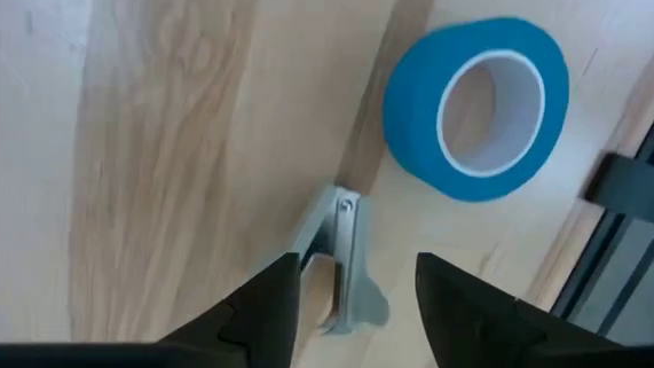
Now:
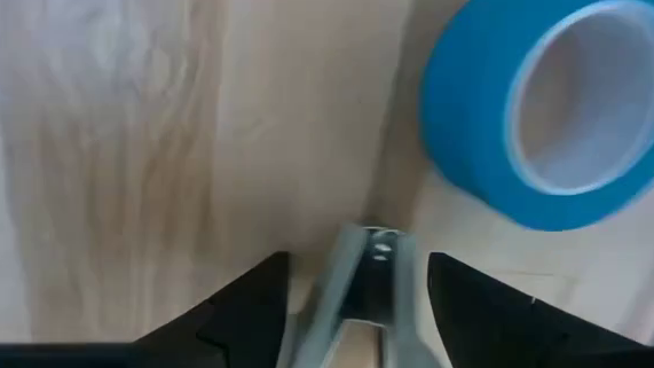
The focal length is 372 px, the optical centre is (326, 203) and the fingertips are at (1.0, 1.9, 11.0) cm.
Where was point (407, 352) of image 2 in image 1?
[358, 286]
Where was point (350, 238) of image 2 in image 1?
[324, 195]
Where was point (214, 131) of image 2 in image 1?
[234, 104]
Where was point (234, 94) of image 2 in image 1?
[253, 79]
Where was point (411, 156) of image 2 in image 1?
[374, 139]
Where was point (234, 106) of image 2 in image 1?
[251, 88]
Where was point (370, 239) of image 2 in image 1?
[339, 198]
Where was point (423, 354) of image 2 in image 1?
[370, 289]
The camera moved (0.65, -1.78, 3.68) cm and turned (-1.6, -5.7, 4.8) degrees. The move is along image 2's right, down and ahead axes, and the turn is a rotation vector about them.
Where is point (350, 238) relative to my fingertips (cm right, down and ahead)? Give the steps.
In image 1: (324, 195)
Lens distortion: small
Without the rotation = (324, 195) rotated by (1.6, 5.7, -4.8) degrees = (360, 183)
Disparity in y = 183 - 238 = -55 px
Pixels from centre = 183 - 203 = -20 px
Depth = (focal length * move down - pixels from centre * move ahead) / disparity = (372 * (-1.78) - (-20) * 3.68) / (-55) = (-662.16 - (-73.6)) / (-55) = -588.56 / (-55) = 10.7 cm
Right of the camera = (x - centre x) * depth / focal length = (350 - 326) * 10.7 / 372 = 0.7 cm
Down from the camera = (y - centre y) * depth / focal length = (238 - 203) * 10.7 / 372 = 1.0 cm
From the fingertips = (right, down, depth) - fingertips = (0.7, 1.0, 10.7) - (1.0, 1.9, 11.0) = (-0.3, -0.9, -0.3) cm
If I closed now, would that point be between the fingertips? yes
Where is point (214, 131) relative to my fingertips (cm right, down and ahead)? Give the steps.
In image 1: (234, 104)
Lens distortion: small
Without the rotation = (234, 104) rotated by (1.6, 5.7, -4.8) degrees = (264, 101)
Disparity in x = 264 - 214 = 50 px
Pixels from centre = 264 - 326 = -62 px
Depth = (focal length * move right - pixels from centre * move ahead) / disparity = (372 * 0.65 - (-62) * 3.68) / 50 = (241.8 - (-228.16)) / 50 = 469.96 / 50 = 9.4 cm
Right of the camera = (x - centre x) * depth / focal length = (214 - 326) * 9.4 / 372 = -2.8 cm
Down from the camera = (y - centre y) * depth / focal length = (131 - 203) * 9.4 / 372 = -1.8 cm
From the fingertips = (right, down, depth) - fingertips = (-2.8, -1.8, 9.4) - (1.0, 1.9, 11.0) = (-3.8, -3.7, -1.6) cm
If I closed now, would that point be between the fingertips? no
